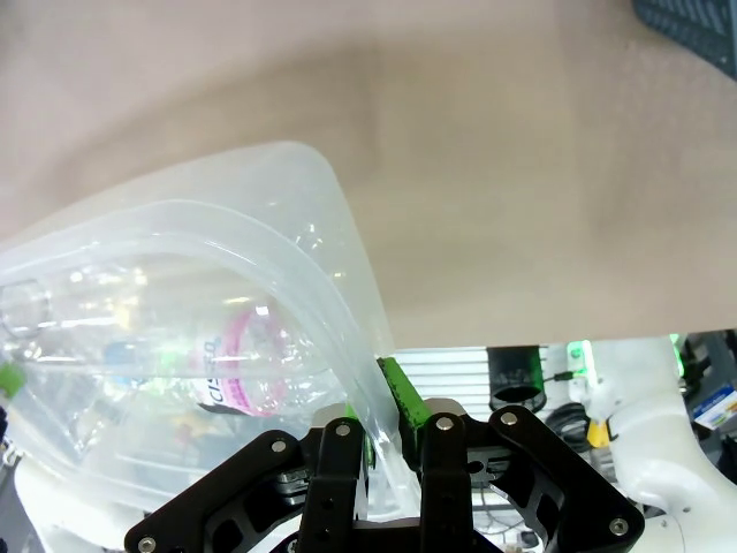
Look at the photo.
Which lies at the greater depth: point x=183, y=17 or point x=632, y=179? point x=632, y=179
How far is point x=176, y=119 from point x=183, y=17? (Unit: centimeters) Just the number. 7.9
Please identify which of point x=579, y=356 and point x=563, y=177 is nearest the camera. point x=563, y=177
